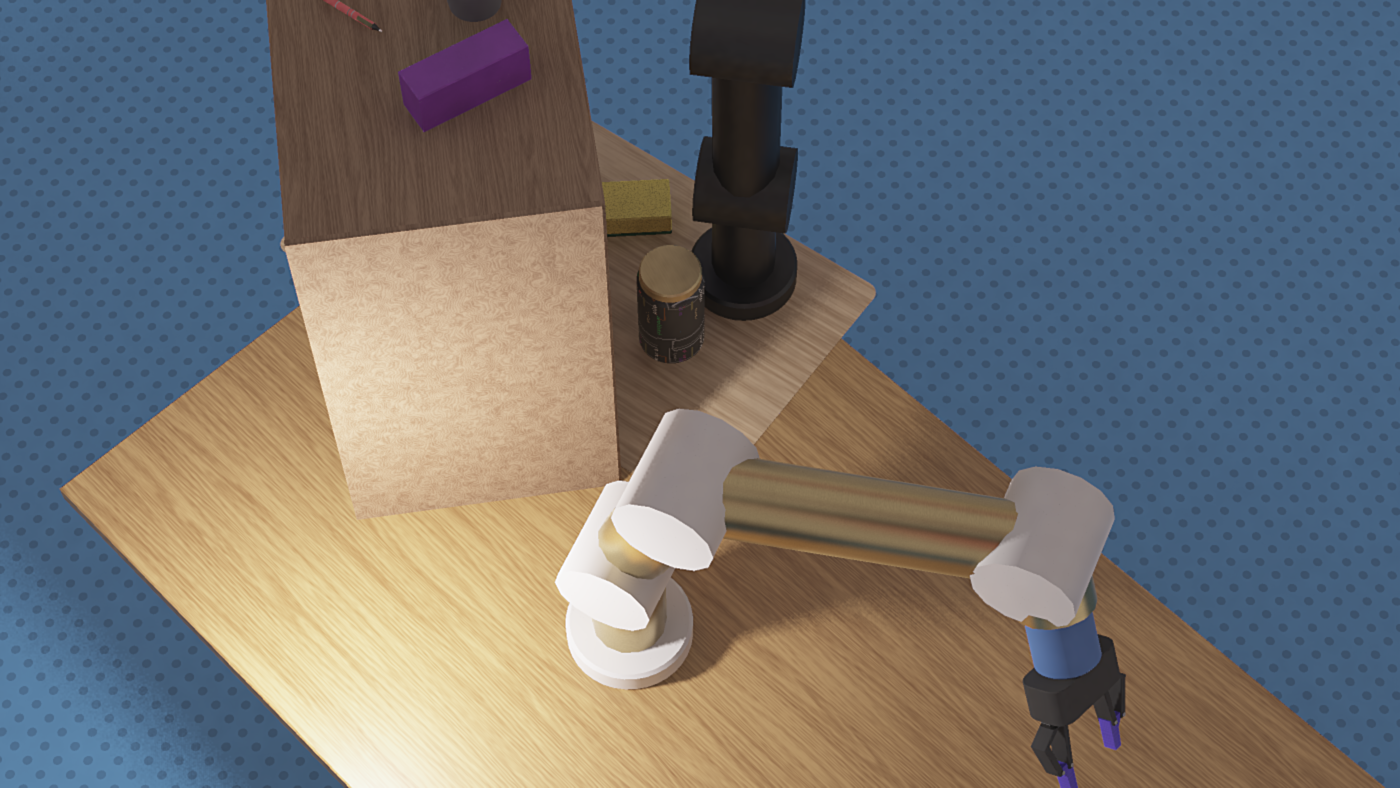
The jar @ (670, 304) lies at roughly 9.0 ft from the camera.
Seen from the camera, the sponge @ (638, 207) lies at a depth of 9.6 ft.
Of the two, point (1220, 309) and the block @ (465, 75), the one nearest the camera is the block @ (465, 75).
